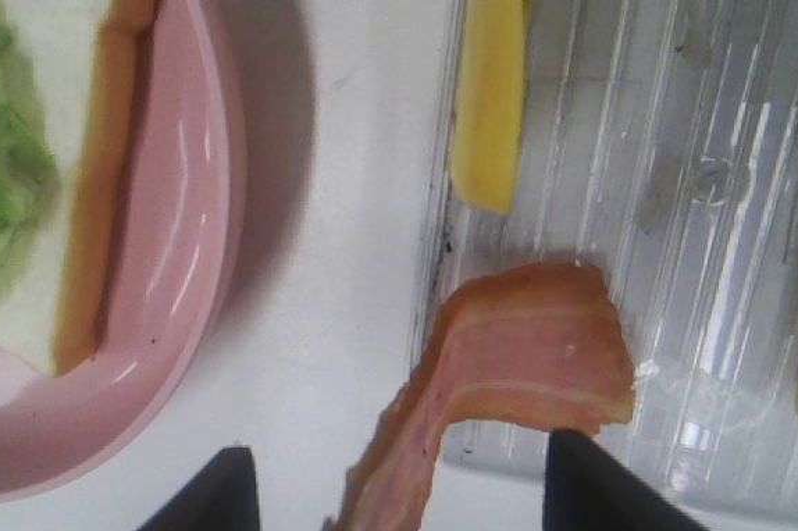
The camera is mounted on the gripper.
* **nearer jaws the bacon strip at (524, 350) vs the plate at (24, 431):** bacon strip
